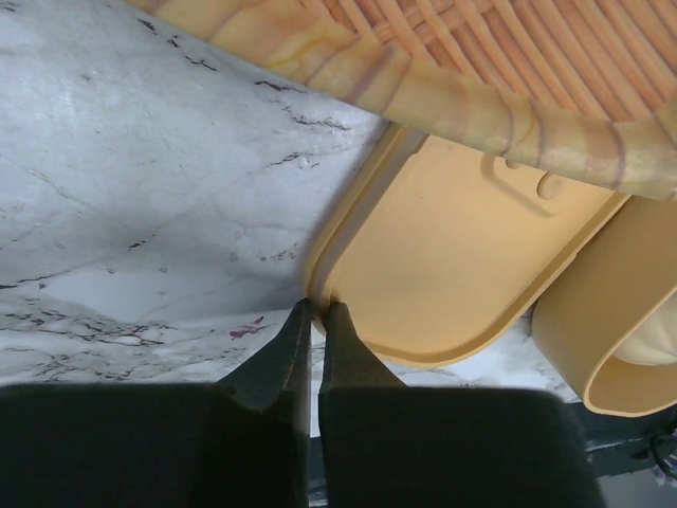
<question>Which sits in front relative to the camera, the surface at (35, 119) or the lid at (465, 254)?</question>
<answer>Of the surface at (35, 119) and the lid at (465, 254), the shallower in depth is the surface at (35, 119).</answer>
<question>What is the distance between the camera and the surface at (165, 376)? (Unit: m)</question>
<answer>The estimated depth of the surface at (165, 376) from the camera is 0.156m.</answer>
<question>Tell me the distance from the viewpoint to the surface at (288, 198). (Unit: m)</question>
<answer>The range from the camera to the surface at (288, 198) is 0.129m.</answer>
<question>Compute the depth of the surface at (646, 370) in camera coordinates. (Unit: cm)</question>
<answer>The estimated depth of the surface at (646, 370) from the camera is 20.4cm.</answer>
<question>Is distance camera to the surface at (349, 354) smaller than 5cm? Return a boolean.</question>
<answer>false</answer>
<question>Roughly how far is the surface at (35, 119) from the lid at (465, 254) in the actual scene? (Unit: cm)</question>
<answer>From the surface at (35, 119) to the lid at (465, 254) it is 13.8cm.</answer>
